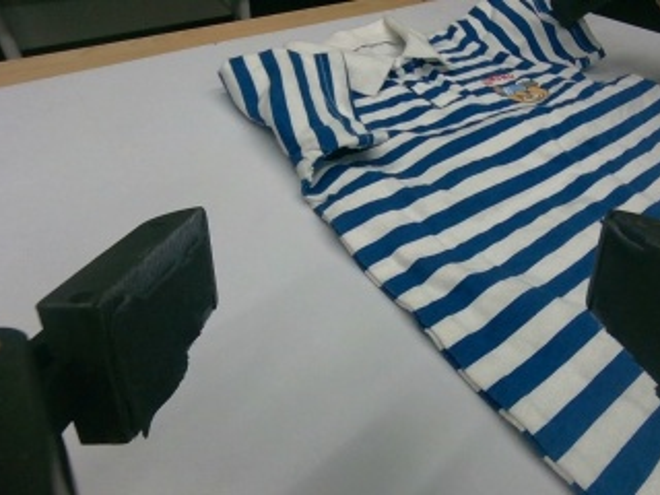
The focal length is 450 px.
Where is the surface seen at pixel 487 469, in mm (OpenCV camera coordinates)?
(46, 65, 127)

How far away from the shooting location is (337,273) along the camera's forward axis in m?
0.18

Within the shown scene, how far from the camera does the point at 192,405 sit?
143mm

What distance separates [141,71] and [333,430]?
0.29 meters

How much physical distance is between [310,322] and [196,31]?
38.4cm

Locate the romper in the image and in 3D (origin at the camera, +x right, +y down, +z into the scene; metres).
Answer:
(512, 207), at (0.089, -0.020, 0.211)

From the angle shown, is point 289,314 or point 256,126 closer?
point 289,314

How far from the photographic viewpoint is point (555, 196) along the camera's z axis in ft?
0.72

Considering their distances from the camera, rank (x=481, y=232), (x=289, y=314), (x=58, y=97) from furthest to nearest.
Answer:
1. (x=58, y=97)
2. (x=481, y=232)
3. (x=289, y=314)

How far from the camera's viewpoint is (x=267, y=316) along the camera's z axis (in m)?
0.17

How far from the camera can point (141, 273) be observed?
0.07 meters

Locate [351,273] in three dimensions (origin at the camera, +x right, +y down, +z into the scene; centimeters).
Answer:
(0.9, 1.1, 18.4)

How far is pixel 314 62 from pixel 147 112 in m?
0.11

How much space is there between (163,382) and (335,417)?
0.243 feet

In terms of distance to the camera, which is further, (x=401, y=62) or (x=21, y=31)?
(x=21, y=31)

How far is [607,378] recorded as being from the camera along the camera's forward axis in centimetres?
14.6

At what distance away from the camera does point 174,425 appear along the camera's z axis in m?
0.14

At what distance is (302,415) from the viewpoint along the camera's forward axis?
14.0 centimetres
